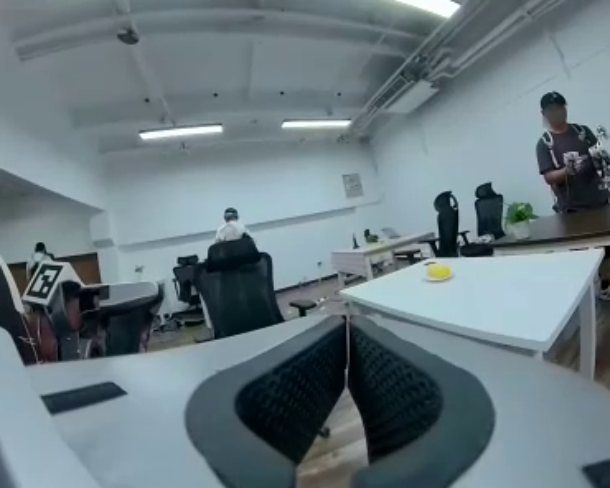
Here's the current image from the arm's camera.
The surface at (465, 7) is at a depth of 1.7 meters.
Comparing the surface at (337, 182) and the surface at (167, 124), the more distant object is the surface at (337, 182).
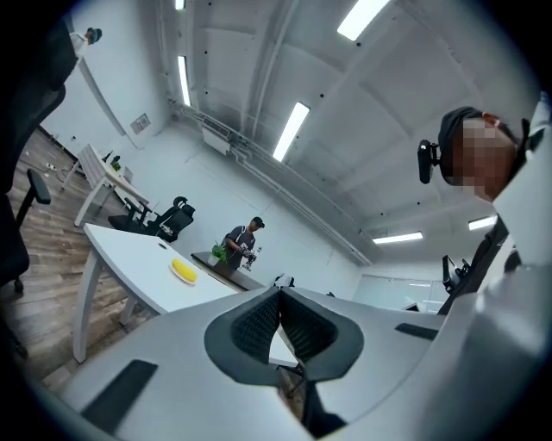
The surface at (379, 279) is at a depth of 3.1 meters.
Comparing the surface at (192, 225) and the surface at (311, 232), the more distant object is the surface at (311, 232).
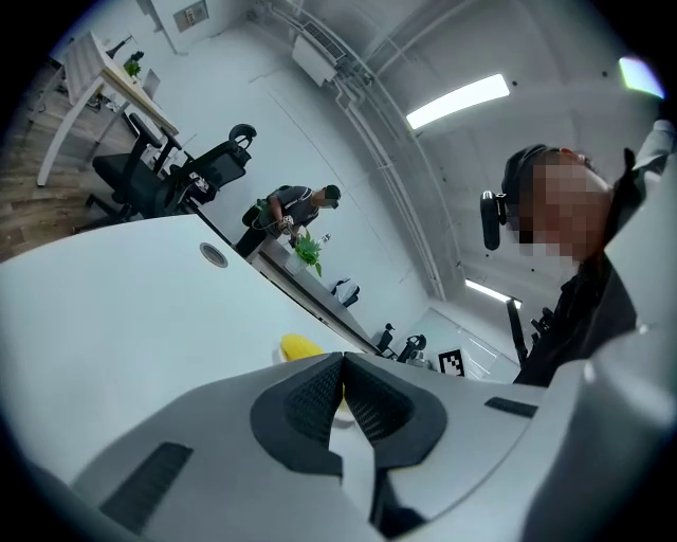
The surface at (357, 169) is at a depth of 2.6 meters.
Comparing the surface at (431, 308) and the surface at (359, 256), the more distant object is the surface at (431, 308).
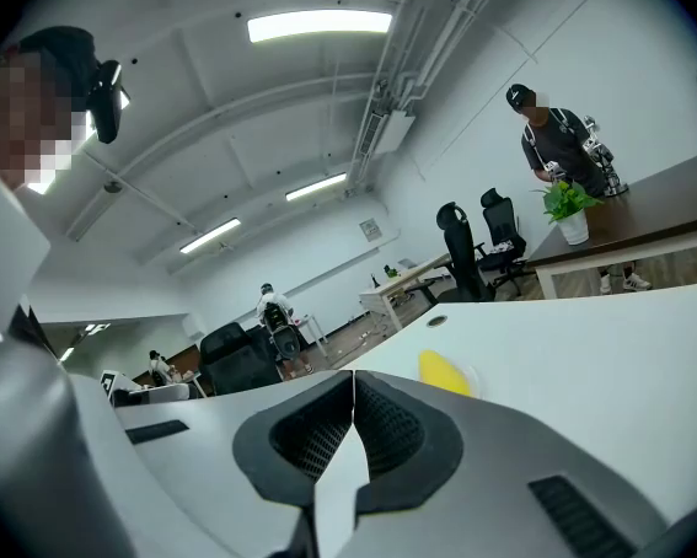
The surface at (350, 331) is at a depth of 4.1 meters.
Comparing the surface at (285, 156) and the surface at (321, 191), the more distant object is the surface at (321, 191).
